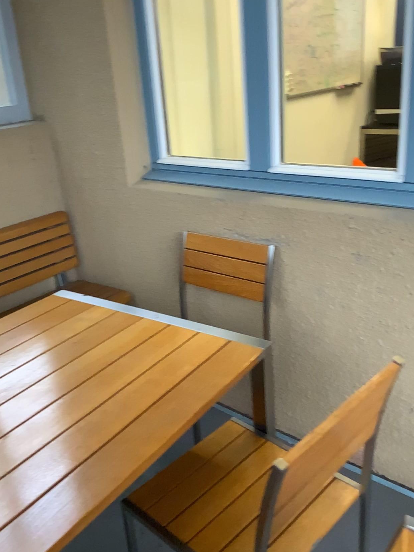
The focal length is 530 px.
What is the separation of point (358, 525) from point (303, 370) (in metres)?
0.68

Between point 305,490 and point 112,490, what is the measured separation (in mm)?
378

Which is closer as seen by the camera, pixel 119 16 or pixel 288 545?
pixel 288 545

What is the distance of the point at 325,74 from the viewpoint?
3768 mm

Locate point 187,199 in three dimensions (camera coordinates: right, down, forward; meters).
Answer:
(-0.08, -0.32, 2.24)

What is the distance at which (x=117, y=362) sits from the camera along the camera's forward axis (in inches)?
58.1

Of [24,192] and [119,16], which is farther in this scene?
[24,192]

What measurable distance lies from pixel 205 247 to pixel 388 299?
0.73 metres

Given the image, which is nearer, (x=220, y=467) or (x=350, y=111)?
(x=220, y=467)

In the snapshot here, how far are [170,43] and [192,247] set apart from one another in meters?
1.16

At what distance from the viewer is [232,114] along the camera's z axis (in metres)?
3.10

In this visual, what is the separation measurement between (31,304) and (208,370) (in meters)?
0.80

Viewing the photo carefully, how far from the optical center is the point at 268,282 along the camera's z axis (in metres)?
2.07

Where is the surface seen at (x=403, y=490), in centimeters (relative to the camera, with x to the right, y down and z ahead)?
(52, 57, 145)

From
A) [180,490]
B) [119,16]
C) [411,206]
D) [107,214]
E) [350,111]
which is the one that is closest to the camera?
[180,490]

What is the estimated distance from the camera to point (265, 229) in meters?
2.00

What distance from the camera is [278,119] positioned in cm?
203

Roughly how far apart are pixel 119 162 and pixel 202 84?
746 mm

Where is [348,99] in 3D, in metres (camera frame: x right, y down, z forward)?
(1.07, -1.34, 4.03)

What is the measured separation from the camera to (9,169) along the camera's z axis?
256 cm

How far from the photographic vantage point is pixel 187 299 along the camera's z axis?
7.75 ft

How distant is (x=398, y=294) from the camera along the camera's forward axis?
174cm

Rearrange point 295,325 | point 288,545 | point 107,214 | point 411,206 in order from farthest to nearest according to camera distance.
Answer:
point 107,214 > point 295,325 > point 411,206 > point 288,545
